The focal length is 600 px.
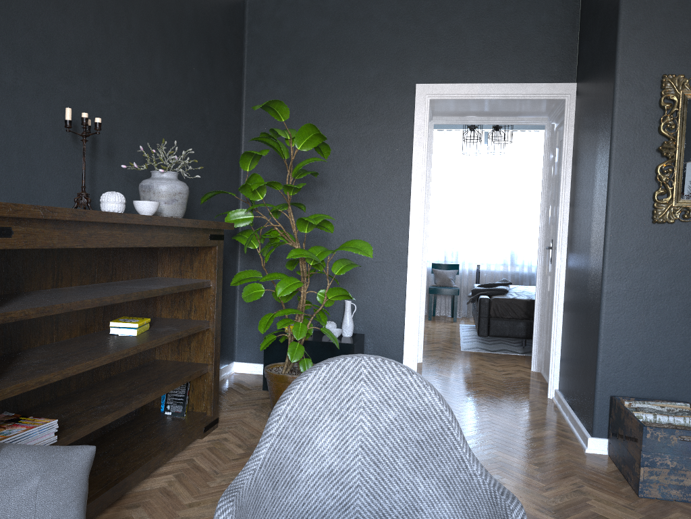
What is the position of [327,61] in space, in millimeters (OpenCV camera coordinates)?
(-138, -1591, 4602)

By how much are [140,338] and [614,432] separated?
96.0 inches

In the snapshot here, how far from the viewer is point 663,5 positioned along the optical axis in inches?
123

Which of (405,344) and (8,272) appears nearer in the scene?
(8,272)

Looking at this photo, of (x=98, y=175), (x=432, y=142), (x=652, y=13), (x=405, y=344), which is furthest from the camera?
(x=432, y=142)

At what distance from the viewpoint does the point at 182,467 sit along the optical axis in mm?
2815

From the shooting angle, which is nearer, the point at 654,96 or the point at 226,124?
the point at 654,96

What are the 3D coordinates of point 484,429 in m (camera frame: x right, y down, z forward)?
(0.83, 0.96, 3.59)

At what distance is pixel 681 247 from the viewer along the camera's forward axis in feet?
10.4

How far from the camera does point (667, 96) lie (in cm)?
311

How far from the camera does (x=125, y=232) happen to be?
2.37 meters

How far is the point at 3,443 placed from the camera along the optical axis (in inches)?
55.0

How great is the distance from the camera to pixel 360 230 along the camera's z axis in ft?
15.1

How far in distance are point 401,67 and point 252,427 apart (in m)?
2.81

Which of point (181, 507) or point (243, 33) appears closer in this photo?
point (181, 507)

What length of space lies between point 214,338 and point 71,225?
1.41 m

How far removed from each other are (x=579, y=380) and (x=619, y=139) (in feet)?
4.78

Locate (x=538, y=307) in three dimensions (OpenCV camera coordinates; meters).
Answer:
(1.70, 0.34, 5.29)

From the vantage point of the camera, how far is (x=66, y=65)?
2616 millimetres

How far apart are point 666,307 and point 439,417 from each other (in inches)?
90.4

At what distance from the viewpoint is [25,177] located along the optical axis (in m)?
2.40

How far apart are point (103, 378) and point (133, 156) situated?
117 cm

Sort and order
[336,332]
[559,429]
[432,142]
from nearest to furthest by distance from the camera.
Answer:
1. [559,429]
2. [336,332]
3. [432,142]
